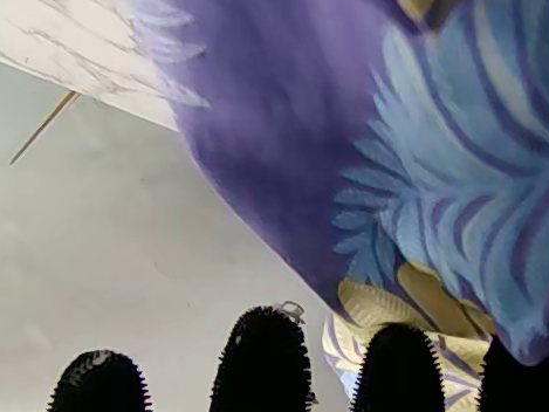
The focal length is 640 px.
- How far is the spot at pixel (12, 318) from me, looking through this camera?
- About 559 mm
- Hey, which is nearer the camera, the spot at pixel (48, 27) or the spot at pixel (151, 356)?
- The spot at pixel (48, 27)
- The spot at pixel (60, 363) is how far from the camera?
- About 565 mm
- distance camera the spot at pixel (187, 270)
- About 611 mm
- Which has more distance from the camera: the spot at pixel (102, 29) or the spot at pixel (33, 398)?
- The spot at pixel (33, 398)
- how far between the spot at pixel (187, 270) and the spot at pixel (151, 356)
- About 85 mm
- Not the pixel distance, the real one: how far is the spot at pixel (33, 398) from the spot at pixel (48, 27)?
- About 337 mm
- Estimate how far the spot at pixel (12, 318) lies from the spot at pixel (60, 363) in the physical scene.
- About 53 mm
